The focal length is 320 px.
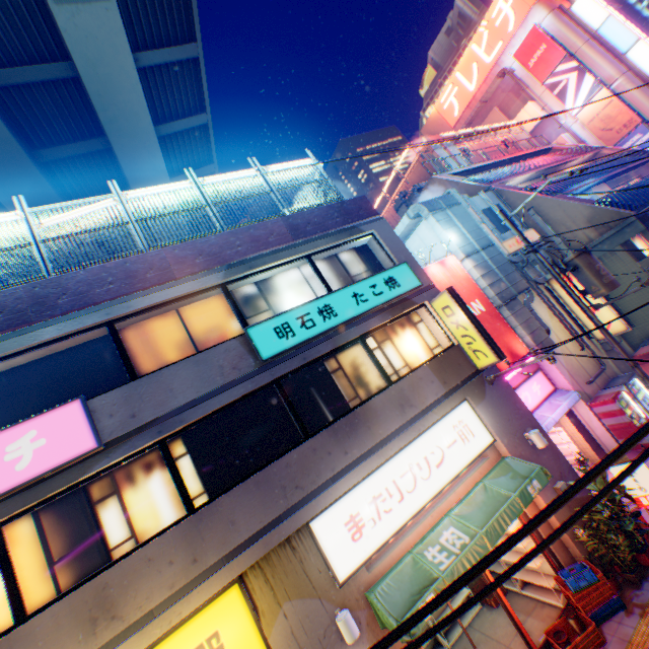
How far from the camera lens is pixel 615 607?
732cm

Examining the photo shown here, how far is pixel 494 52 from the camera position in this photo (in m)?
34.3

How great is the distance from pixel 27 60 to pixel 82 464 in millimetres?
16210

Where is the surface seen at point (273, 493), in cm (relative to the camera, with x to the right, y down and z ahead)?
(-108, 355, 682)

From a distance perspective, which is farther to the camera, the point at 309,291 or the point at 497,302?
the point at 497,302

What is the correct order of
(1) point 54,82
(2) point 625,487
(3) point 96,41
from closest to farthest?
(2) point 625,487 → (3) point 96,41 → (1) point 54,82

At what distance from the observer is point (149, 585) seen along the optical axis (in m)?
5.67

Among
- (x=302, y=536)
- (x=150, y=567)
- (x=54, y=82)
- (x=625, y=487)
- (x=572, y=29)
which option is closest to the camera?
(x=150, y=567)

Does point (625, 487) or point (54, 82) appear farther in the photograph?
point (54, 82)

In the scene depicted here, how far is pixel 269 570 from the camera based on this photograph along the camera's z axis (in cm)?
647

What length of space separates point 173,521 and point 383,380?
5995 millimetres

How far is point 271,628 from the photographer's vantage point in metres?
6.10

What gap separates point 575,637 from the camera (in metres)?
6.87

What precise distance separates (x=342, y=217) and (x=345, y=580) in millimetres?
9772

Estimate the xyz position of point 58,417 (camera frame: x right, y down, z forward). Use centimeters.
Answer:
(-510, 178, 621)

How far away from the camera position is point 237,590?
6074 mm

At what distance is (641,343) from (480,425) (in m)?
13.5

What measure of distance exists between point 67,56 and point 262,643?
2065 cm

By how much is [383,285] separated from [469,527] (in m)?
6.53

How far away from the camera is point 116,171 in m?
18.4

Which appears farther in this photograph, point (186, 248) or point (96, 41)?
point (96, 41)

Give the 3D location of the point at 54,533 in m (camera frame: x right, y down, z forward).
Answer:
(-5.05, 3.91, 6.07)

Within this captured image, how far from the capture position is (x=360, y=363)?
9.43m
